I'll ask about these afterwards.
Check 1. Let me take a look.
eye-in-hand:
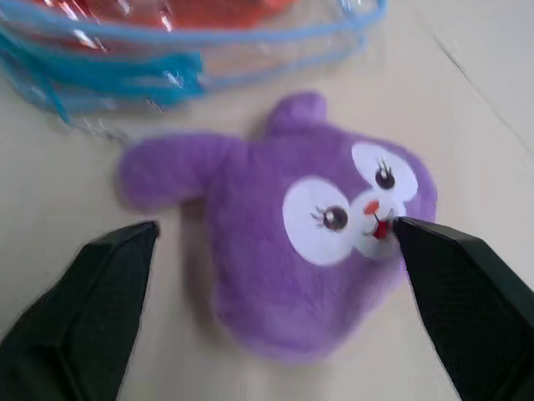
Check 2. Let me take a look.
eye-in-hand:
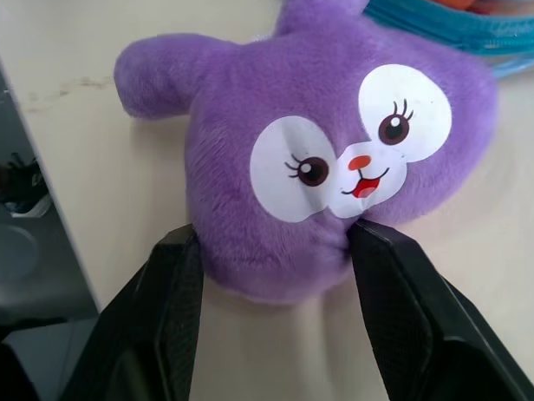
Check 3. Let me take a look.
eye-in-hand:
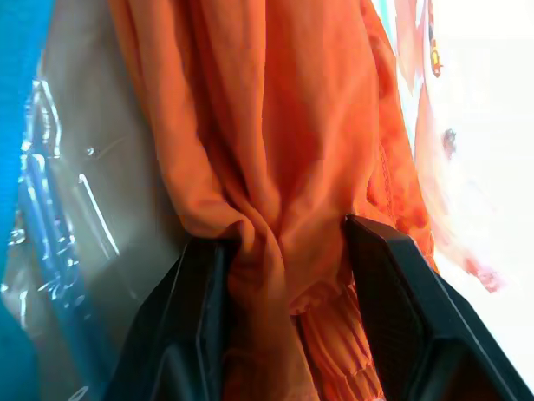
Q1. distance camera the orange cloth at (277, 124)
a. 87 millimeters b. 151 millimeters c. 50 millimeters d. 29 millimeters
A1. a.

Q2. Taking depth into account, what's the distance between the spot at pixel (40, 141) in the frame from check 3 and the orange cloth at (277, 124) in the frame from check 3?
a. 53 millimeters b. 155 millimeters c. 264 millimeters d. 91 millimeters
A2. a.

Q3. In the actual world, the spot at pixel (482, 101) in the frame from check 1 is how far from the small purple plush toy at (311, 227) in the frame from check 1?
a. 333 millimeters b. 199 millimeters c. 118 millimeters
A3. b.

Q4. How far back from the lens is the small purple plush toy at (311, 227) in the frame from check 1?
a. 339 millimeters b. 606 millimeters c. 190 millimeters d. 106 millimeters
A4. d.

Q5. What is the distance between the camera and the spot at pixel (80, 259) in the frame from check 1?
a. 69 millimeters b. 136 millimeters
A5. a.

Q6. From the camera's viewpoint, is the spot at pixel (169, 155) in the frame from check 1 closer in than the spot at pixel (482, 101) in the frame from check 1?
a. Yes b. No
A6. a.

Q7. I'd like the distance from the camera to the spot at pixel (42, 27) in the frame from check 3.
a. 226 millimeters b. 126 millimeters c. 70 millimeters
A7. c.

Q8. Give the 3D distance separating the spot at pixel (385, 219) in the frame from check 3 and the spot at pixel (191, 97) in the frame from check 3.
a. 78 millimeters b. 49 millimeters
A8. a.

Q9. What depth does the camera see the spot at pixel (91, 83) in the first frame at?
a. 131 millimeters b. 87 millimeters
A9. a.

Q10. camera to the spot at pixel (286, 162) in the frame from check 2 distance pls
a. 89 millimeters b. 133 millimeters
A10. a.

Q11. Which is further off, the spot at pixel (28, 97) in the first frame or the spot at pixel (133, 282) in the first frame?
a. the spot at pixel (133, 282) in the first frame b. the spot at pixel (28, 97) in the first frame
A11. b.

